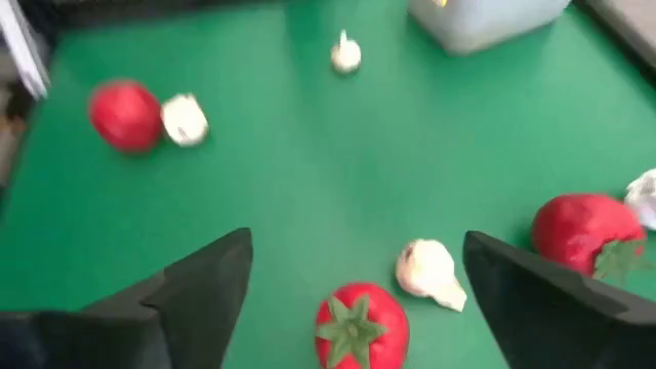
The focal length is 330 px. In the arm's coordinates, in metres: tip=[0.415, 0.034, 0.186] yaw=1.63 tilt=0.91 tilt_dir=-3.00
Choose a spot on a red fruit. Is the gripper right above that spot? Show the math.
Red fruit: pixel (363, 329)
Going straight down, the gripper lands at: (365, 314)
Gap right in the picture ~ -0.002 m
Gap up in the picture ~ -0.010 m
Picture right, in the arm's axes = (cos(yaw), sin(yaw)) = (cos(1.63), sin(1.63)) = (-0.059, 0.998)
Picture up, in the arm's axes = (-sin(yaw), cos(yaw)) = (-0.998, -0.059)
Move = gap right * picture right + gap up * picture up = -0.002 * (-0.059, 0.998) + (-0.010) * (-0.998, -0.059) = (0.010, -0.001) m
Goal = tip + move = (0.415, 0.034) + (0.010, -0.001) = (0.425, 0.033) m
Distance to move = sqrt(0.010**2 + (-0.001)**2) = 0.010 m
Lined up (within 0.02 m)? 0.010 < 0.02, so yes
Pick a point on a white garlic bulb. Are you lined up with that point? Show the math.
White garlic bulb: pixel (344, 54)
Going straight down, the gripper lands at: (365, 314)
Gap right in the picture ~ -0.007 m
Gap up in the picture ~ 0.297 m
Picture right, in the arm's axes = (cos(yaw), sin(yaw)) = (cos(1.63), sin(1.63)) = (-0.059, 0.998)
Picture up, in the arm's axes = (-sin(yaw), cos(yaw)) = (-0.998, -0.059)
Move = gap right * picture right + gap up * picture up = -0.007 * (-0.059, 0.998) + 0.297 * (-0.998, -0.059) = (-0.296, -0.025) m
Goal = tip + move = (0.415, 0.034) + (-0.296, -0.025) = (0.119, 0.009) m
Distance to move = sqrt((-0.296)**2 + (-0.025)**2) = 0.297 m
Lined up (within 0.02 m)? 0.297 >= 0.02, so no
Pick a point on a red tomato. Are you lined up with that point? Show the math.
Red tomato: pixel (586, 224)
Going straight down, the gripper lands at: (365, 314)
Gap right in the picture ~ 0.161 m
Gap up in the picture ~ 0.058 m
Picture right, in the arm's axes = (cos(yaw), sin(yaw)) = (cos(1.63), sin(1.63)) = (-0.059, 0.998)
Picture up, in the arm's axes = (-sin(yaw), cos(yaw)) = (-0.998, -0.059)
Move = gap right * picture right + gap up * picture up = 0.161 * (-0.059, 0.998) + 0.058 * (-0.998, -0.059) = (-0.067, 0.157) m
Goal = tip + move = (0.415, 0.034) + (-0.067, 0.157) = (0.348, 0.191) m
Distance to move = sqrt((-0.067)**2 + 0.157**2) = 0.171 m
Lined up (within 0.02 m)? 0.171 >= 0.02, so no
